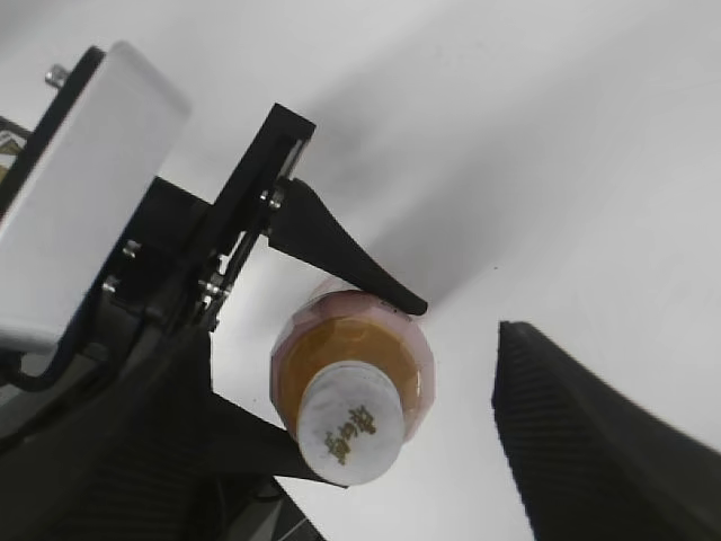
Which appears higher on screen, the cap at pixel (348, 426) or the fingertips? the fingertips
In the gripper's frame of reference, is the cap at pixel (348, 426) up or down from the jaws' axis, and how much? 0.031 m down
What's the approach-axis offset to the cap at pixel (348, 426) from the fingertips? 0.016 m
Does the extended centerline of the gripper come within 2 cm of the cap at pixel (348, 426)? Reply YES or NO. NO
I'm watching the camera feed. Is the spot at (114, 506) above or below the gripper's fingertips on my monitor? below
